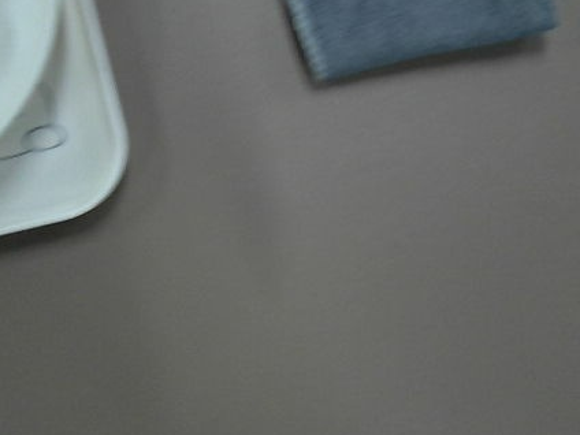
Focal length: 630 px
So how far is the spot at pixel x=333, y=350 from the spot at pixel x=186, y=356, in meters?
0.068
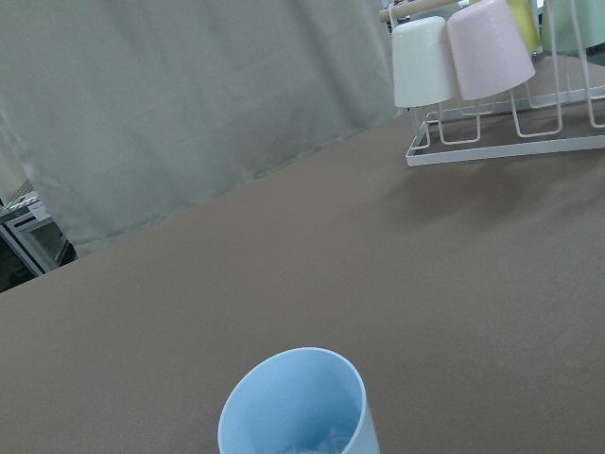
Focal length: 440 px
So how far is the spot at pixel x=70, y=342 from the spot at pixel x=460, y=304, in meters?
0.411
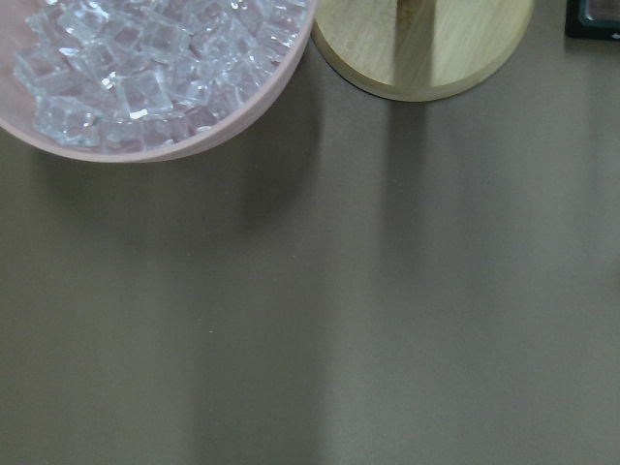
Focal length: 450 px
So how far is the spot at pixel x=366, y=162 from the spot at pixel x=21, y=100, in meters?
0.206
